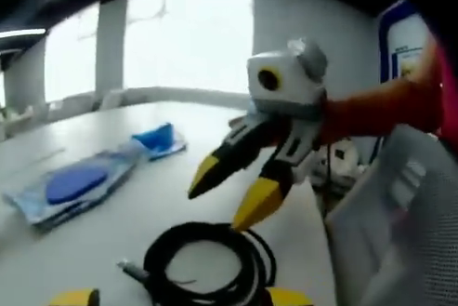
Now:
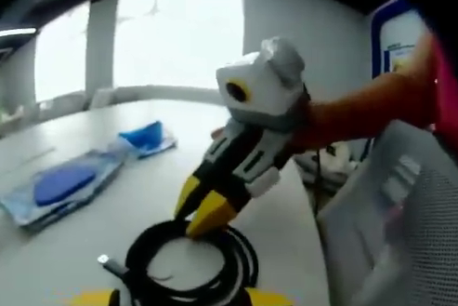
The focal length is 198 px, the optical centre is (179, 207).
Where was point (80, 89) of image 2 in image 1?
[90, 90]
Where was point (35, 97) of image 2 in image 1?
[45, 97]
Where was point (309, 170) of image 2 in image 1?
[318, 174]
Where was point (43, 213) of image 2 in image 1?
[55, 212]
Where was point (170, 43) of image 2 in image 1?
[179, 45]
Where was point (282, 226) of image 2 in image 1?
[291, 228]
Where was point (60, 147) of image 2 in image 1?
[71, 147]
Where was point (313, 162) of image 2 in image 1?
[323, 165]
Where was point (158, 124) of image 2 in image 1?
[169, 126]
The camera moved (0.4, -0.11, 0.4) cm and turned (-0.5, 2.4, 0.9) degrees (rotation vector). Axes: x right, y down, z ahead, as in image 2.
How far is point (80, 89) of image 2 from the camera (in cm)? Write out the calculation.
Same point in image 1: (90, 90)
Lens distortion: too large to triangulate
Depth ≈ 259.3 cm
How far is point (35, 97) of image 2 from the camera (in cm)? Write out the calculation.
Same point in image 1: (45, 97)
Lens distortion: too large to triangulate
Depth ≈ 296.5 cm
